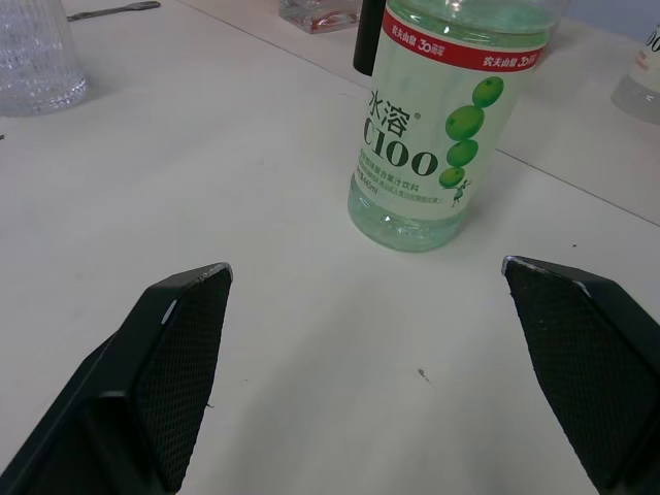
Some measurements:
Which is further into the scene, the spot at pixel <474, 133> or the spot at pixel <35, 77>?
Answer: the spot at pixel <35, 77>
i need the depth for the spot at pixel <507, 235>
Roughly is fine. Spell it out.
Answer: twenty-three centimetres
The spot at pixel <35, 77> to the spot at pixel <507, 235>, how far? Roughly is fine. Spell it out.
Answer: twenty-nine centimetres
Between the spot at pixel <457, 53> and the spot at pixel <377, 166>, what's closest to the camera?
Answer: the spot at pixel <457, 53>
